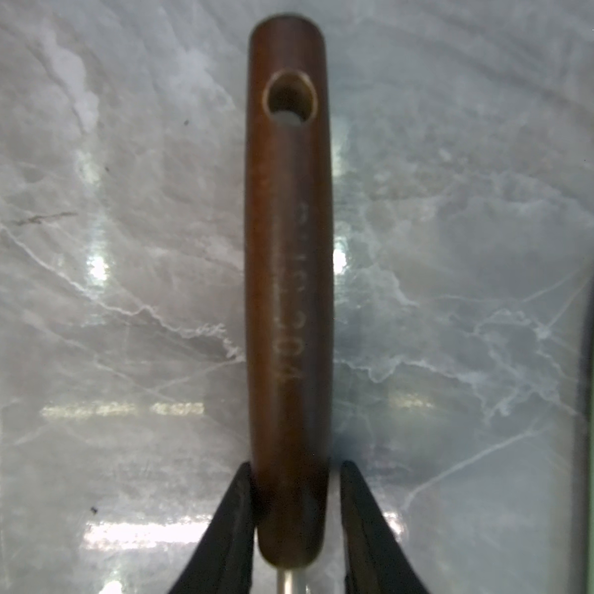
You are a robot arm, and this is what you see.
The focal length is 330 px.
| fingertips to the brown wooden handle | 20 millimeters |
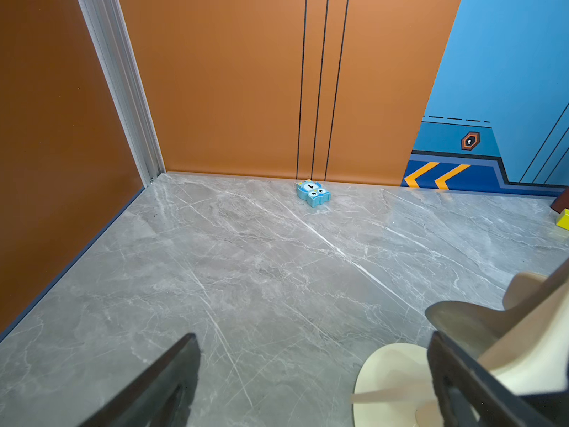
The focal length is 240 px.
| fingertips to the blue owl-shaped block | 414 millimeters |
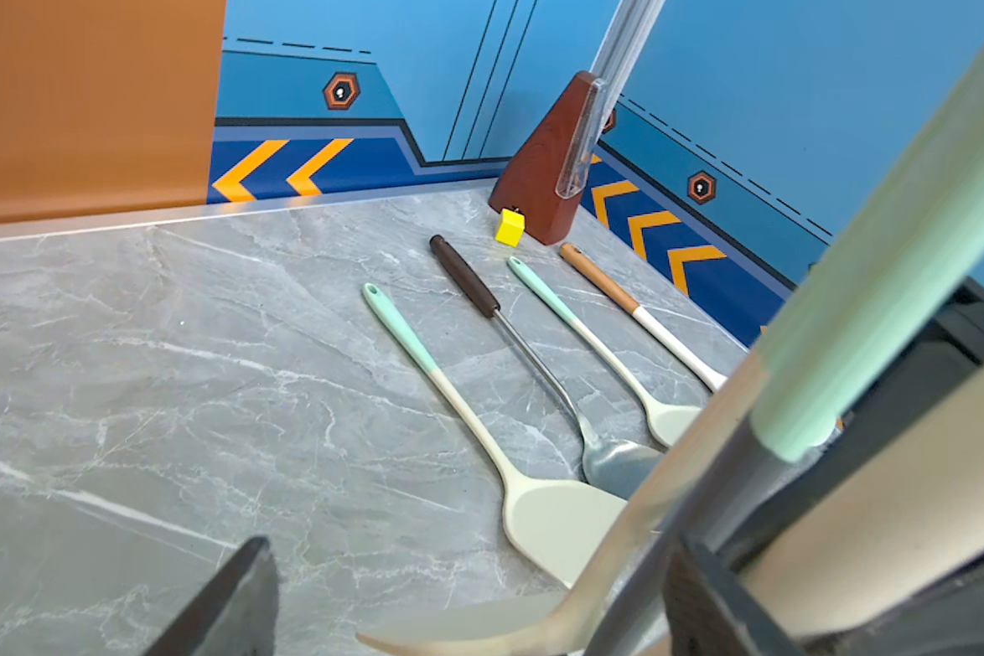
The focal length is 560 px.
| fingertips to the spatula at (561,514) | 374 millimeters |
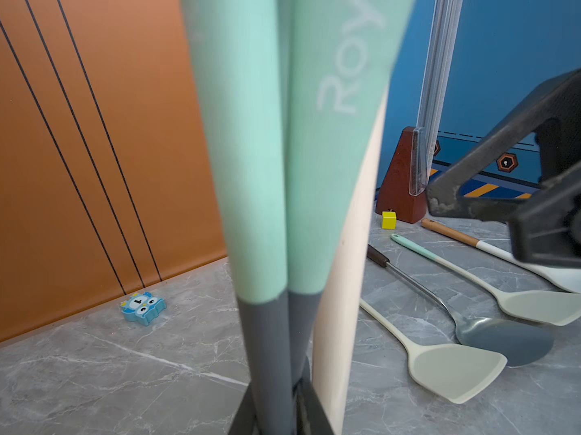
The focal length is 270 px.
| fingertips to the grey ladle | 417 millimeters |
